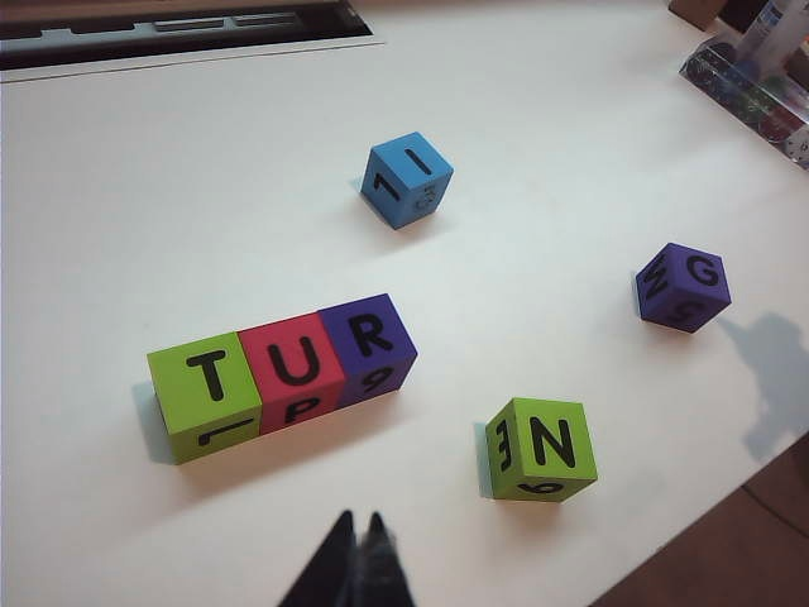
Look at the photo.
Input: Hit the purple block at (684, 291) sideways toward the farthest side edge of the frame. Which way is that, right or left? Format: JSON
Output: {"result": "left"}
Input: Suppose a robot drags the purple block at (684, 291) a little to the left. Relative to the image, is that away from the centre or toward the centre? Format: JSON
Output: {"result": "toward the centre"}
